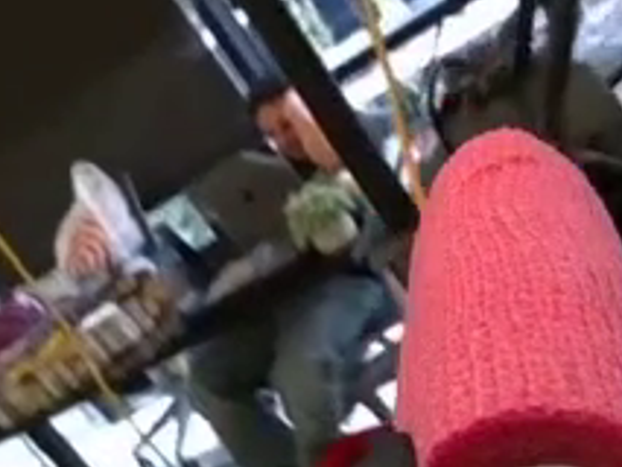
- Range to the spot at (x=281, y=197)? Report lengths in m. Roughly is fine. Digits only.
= 2.66
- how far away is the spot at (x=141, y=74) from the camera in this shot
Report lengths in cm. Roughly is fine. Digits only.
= 380
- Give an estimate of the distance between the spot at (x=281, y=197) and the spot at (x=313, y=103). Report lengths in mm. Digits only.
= 1457
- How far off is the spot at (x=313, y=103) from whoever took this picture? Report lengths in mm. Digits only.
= 1203
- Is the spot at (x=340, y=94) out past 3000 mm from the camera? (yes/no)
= No.
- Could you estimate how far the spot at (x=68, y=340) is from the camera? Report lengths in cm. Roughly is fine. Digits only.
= 264
